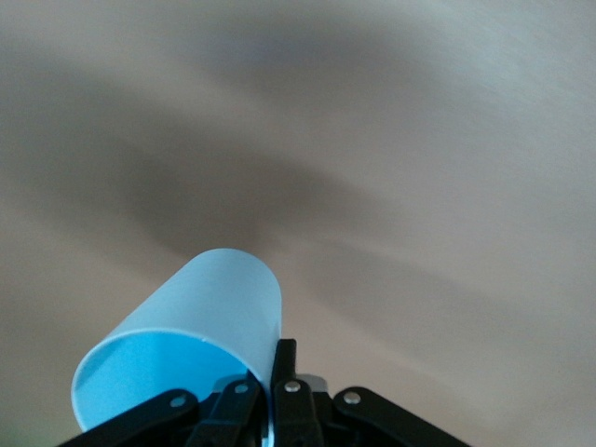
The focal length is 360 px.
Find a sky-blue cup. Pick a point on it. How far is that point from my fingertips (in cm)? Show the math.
Where the fingertips would meet: at (276, 356), depth ≈ 16.4 cm
Sky-blue cup: at (208, 328), depth ≈ 12.4 cm
Forward = object depth - fingertip depth = 12.4 - 16.4 = -4.0 cm
Right of the fingertips ≈ -2.1 cm
Down from the fingertips ≈ -2.4 cm
Straight-line distance = √(forward² + right² + down²) = √((-4.0)² + (-2.1)² + (-2.4)²) = 5.1 cm
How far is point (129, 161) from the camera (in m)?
0.253
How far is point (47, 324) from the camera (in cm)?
36.1
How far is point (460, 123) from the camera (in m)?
0.197
